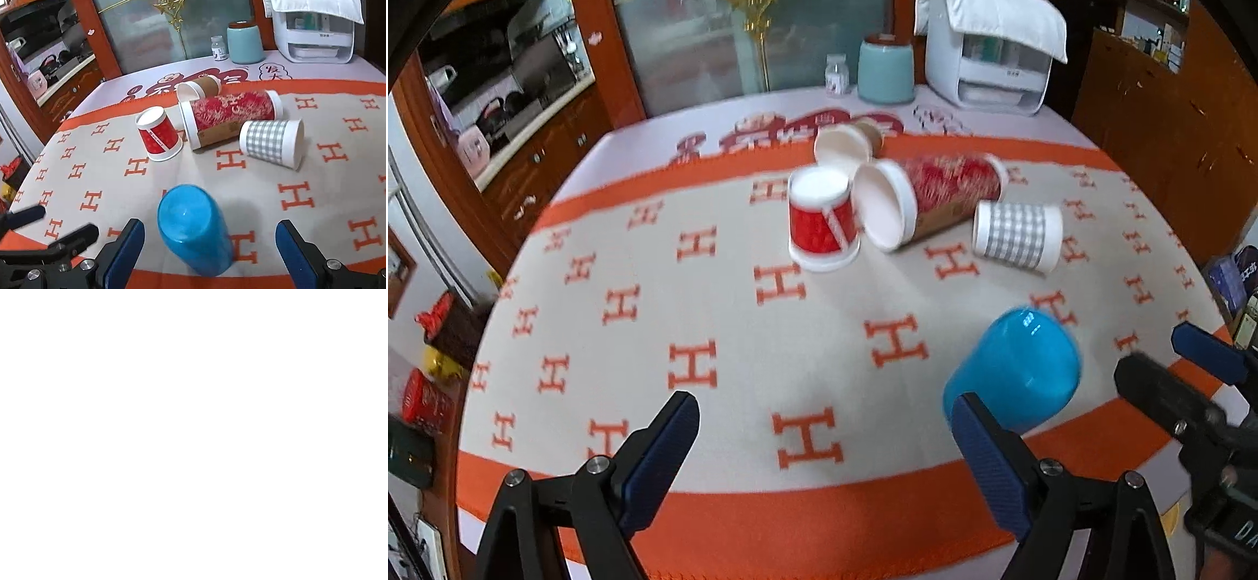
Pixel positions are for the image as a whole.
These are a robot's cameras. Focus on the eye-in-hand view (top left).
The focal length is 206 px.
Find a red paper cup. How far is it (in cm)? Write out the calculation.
Position in the image: (158, 135)
Endpoints: (149, 107), (169, 159)
Size in the image = √((169 − 149)² + (159 − 107)²) = 56 px
Physical size ≈ 10.1 cm
Distance = focal length × physical size ÷ size in the image = 206 × 10.1 ÷ 56 = 37.2 cm
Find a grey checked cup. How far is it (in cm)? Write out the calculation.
Position in the image: (271, 142)
Endpoints: (271, 120), (271, 163)
Size in the image = 163 − 120 = 43 px
Physical size ≈ 6.3 cm
Distance = focal length × physical size ÷ size in the image = 206 × 6.3 ÷ 43 = 30.2 cm
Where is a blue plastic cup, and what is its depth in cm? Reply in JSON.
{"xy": [195, 230], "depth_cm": 16.0}
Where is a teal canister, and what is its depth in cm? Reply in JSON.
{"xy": [244, 41], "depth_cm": 54.0}
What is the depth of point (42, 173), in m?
0.46
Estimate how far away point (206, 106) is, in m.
0.32
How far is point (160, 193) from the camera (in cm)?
32.5
